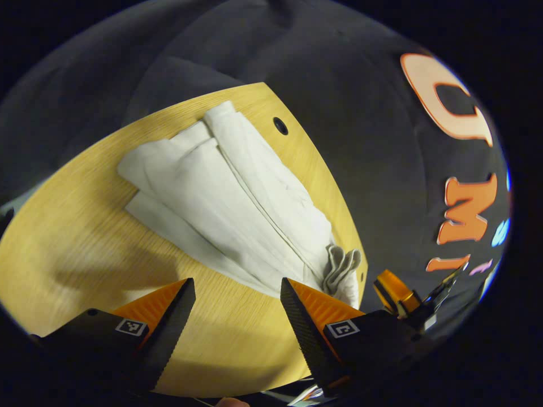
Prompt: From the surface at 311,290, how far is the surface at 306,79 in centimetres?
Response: 48.8 cm.

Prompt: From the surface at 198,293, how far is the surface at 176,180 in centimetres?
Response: 13.7 cm.

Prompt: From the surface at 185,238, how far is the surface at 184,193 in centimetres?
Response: 5.1 cm.

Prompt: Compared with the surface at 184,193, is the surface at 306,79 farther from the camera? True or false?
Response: True.

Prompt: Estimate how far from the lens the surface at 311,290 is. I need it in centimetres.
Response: 11.8 cm.

